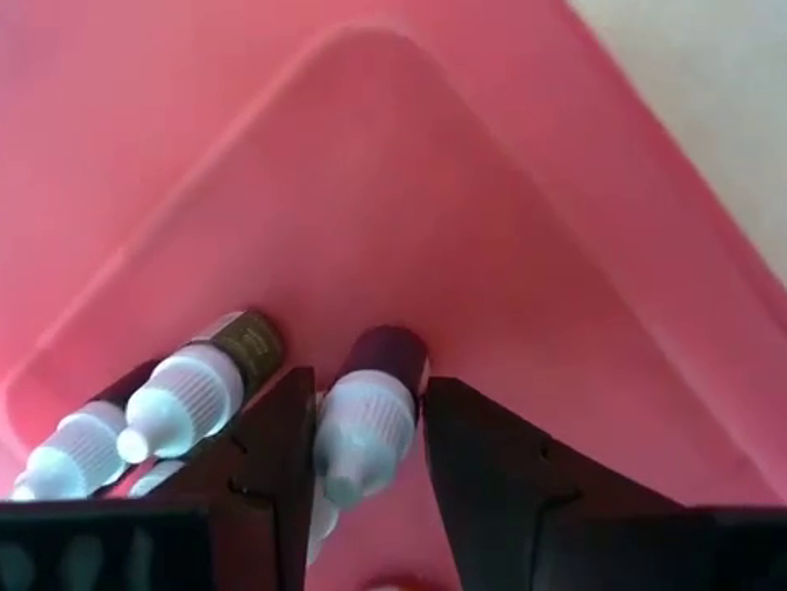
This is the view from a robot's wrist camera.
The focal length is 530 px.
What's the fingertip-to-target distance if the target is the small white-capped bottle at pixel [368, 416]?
roughly 0.018m

